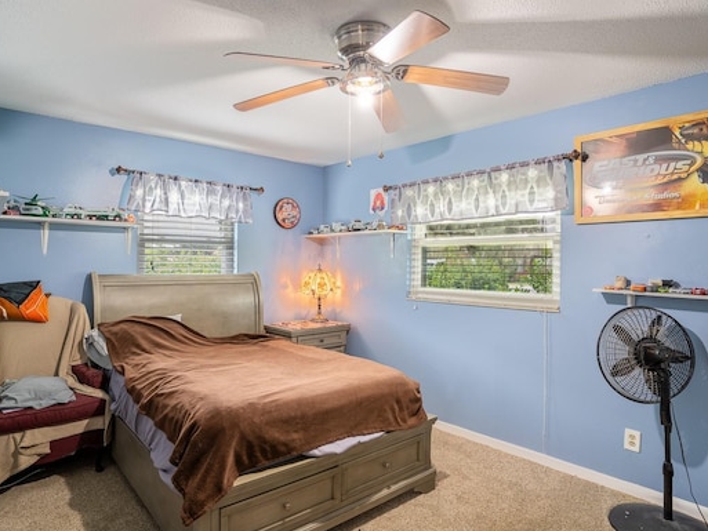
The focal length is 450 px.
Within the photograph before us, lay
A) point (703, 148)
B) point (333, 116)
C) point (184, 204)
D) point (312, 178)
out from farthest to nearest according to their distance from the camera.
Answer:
point (312, 178) > point (184, 204) > point (333, 116) > point (703, 148)

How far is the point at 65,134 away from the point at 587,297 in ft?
12.9

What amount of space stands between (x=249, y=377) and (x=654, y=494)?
8.02 ft

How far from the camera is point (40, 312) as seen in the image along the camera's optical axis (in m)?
3.06

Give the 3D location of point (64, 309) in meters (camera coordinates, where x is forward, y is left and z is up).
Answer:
(3.22, 2.11, -0.32)

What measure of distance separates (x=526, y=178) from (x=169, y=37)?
244cm

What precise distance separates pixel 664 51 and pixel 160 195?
11.7 feet

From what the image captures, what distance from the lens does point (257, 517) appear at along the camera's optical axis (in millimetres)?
1998

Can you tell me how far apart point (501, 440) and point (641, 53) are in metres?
2.64

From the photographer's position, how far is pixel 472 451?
3.33 m

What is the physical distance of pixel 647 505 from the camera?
8.55 feet

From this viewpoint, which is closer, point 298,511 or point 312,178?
point 298,511

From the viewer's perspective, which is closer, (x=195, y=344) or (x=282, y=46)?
(x=282, y=46)

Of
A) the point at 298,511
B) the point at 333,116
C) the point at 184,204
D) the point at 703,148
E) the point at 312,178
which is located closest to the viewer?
the point at 298,511

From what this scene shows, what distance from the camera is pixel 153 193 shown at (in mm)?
3756

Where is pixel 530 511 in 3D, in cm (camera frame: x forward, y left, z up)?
(255, -97, -136)

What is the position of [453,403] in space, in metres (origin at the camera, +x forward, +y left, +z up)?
(3.74, -0.81, -1.13)

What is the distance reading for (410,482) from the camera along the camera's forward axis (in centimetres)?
261

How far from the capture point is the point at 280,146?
4.18 meters

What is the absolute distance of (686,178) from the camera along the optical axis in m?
2.61

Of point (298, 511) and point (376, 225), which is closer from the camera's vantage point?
point (298, 511)

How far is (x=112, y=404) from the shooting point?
282 cm

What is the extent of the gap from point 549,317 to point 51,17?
331 cm
